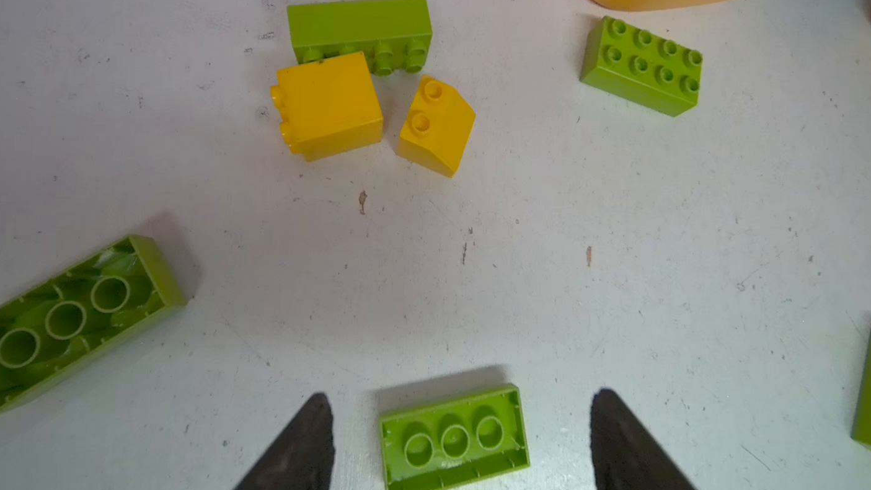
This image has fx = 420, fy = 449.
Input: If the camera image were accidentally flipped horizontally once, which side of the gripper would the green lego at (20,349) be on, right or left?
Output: Right
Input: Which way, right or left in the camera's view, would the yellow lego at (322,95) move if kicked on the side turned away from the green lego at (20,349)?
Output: Left
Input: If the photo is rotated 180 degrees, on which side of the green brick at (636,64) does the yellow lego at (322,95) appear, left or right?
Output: Right
